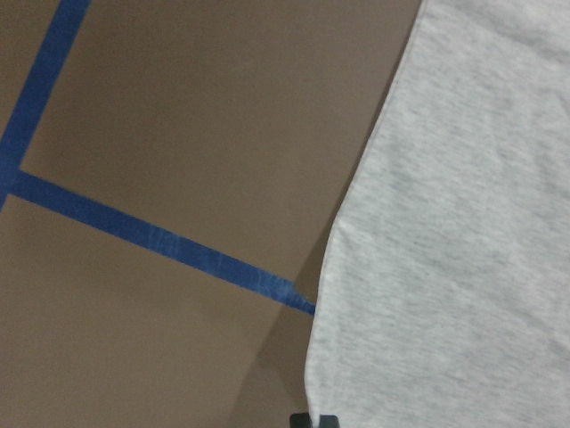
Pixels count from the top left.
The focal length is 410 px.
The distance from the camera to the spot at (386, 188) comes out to 17.3 centimetres.
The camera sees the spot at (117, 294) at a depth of 16.4 centimetres.
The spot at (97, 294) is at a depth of 16.4 centimetres.
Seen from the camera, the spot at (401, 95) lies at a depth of 17.1 centimetres.
